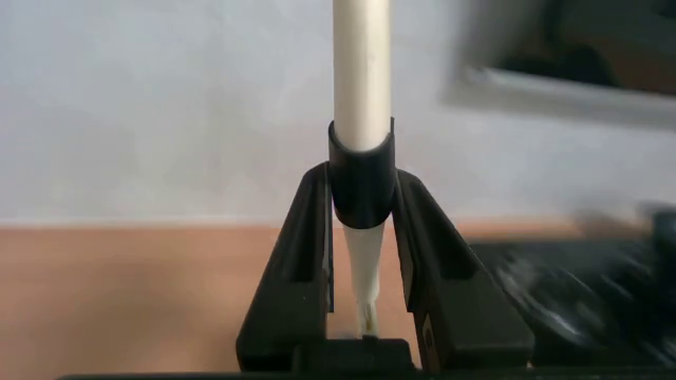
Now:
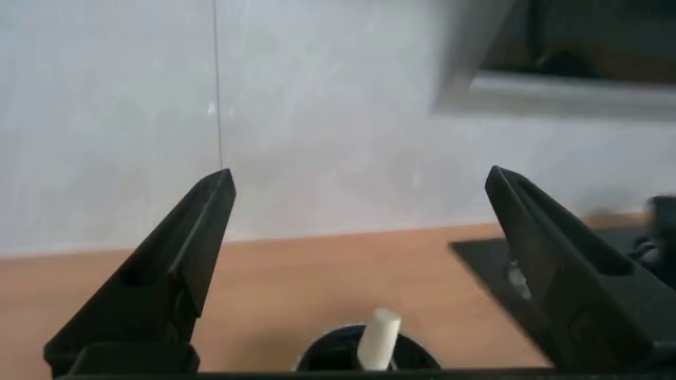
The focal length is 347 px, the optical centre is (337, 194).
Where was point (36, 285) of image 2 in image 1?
[30, 260]
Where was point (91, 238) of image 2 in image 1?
[90, 213]
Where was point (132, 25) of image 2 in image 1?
out of view
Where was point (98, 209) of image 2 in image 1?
[99, 184]
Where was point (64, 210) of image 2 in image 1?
[64, 183]
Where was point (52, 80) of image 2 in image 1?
[52, 44]
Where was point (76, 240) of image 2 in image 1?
[75, 214]
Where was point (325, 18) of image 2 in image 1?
out of view
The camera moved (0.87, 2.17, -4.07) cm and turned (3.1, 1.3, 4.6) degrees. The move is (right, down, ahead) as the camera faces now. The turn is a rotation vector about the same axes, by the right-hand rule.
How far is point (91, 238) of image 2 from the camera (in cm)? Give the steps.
In image 1: (90, 213)
Lens distortion: small
With the camera's turn undone = (90, 213) rotated by (-3.1, -1.3, -4.6) degrees = (80, 253)
Disparity in y = 253 - 238 = 15 px
Pixels from centre = 253 - 194 = 59 px
Depth = (focal length * move down - pixels from centre * move ahead) / disparity = (347 * 2.17 - 59 * (-4.07)) / 15 = (752.99 - (-240.13)) / 15 = 993.12 / 15 = 66.2 cm
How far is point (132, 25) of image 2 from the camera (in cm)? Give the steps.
In image 1: out of view, so can't triangulate
Depth by eye ~ 51.7 cm
